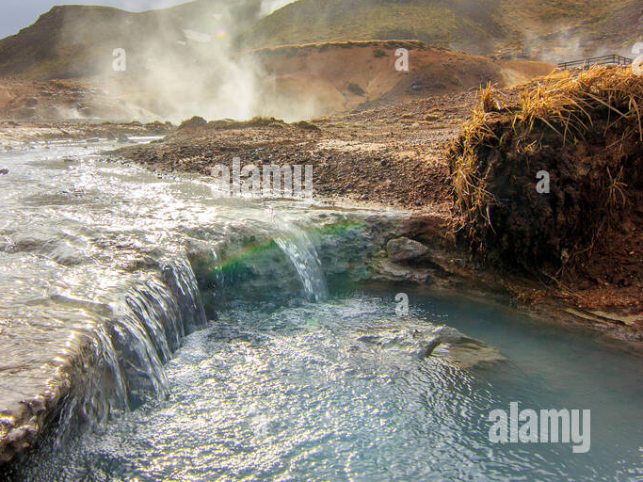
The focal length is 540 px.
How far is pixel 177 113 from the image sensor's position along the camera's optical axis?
37.4 metres

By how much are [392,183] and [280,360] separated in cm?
468

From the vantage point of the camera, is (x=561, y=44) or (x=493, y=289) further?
(x=561, y=44)

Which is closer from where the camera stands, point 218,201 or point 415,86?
point 218,201

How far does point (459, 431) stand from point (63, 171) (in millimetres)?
10903

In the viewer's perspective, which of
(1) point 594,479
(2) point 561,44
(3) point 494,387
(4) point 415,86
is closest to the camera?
(1) point 594,479

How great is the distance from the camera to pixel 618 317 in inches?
239

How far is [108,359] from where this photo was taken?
403 cm

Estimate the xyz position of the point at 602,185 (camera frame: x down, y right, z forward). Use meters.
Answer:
(-0.66, 3.24, 6.71)

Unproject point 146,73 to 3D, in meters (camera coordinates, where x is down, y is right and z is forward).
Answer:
(-15.94, -16.77, 49.40)

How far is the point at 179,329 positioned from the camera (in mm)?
5467

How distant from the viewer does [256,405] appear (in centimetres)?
443

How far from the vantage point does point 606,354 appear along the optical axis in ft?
18.2

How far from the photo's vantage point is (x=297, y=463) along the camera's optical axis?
3.76m

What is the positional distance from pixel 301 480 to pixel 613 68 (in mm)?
6377

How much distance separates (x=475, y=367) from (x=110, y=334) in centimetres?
326

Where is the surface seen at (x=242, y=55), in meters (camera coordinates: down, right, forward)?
(-16.85, -7.30, 47.85)

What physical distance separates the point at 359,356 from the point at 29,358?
3.05 m

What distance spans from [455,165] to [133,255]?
4485 mm

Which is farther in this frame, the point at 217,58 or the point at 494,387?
the point at 217,58

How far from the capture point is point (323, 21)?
6790 cm

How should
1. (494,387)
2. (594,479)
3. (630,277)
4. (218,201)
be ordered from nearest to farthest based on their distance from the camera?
(594,479), (494,387), (630,277), (218,201)

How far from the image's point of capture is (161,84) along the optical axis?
43.6 m
